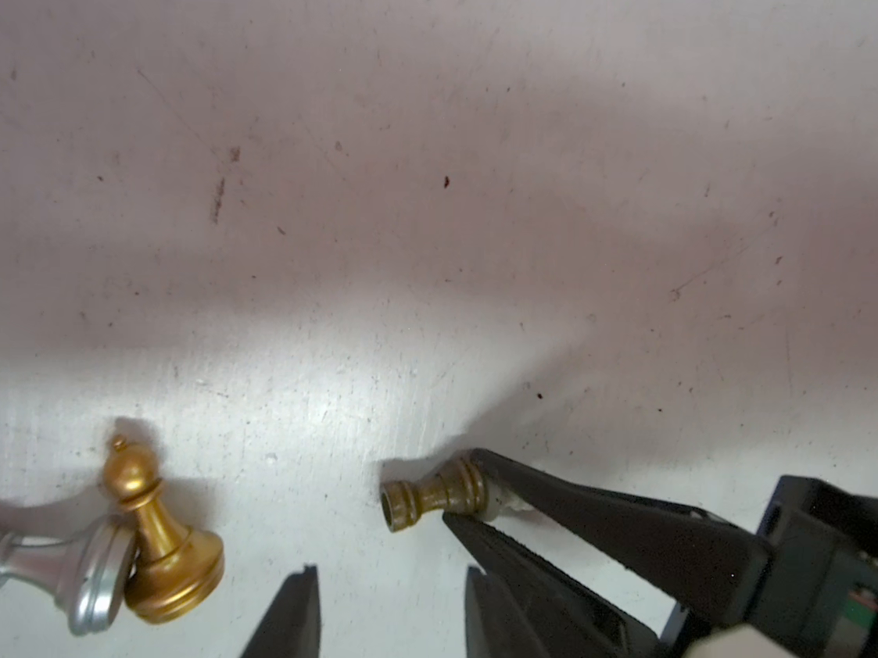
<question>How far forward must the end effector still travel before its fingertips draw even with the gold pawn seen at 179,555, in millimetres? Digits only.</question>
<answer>30</answer>
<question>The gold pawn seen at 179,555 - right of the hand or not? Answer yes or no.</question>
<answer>no</answer>
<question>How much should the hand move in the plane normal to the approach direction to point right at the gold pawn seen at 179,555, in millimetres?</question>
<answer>53 left, 24 down</answer>
